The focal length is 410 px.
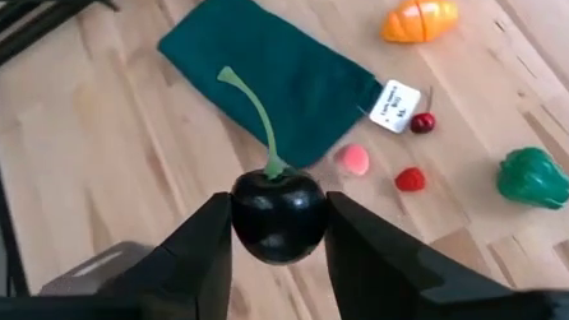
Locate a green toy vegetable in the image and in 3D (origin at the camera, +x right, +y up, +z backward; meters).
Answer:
(532,176), at (0.202, -0.013, -0.359)

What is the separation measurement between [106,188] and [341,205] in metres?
0.463

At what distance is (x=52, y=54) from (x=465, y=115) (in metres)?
0.534

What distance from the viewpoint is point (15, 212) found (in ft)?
1.710

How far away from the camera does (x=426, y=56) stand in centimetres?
43.8

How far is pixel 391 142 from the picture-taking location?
432 mm

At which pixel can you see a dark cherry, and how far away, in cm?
(277, 216), 9.8 cm

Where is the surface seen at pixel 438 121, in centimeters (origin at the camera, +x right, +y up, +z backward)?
(15.1, 3.9, -42.5)

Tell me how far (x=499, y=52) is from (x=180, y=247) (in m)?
0.436

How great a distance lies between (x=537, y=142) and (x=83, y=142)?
19.98 inches

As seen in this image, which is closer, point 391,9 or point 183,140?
point 391,9

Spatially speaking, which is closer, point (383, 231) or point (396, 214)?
point (383, 231)

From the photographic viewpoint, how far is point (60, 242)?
498 mm

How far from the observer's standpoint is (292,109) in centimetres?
44.8

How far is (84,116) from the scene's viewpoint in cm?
52.2

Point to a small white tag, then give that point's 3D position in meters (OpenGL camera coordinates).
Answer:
[394, 105], at (0.111, 0.056, -0.432)

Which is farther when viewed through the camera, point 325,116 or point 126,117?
point 126,117

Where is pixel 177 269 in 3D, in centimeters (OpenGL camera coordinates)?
(-1.7, -1.7, -6.5)

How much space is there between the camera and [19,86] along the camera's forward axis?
1.829ft

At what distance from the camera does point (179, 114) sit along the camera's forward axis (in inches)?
19.33
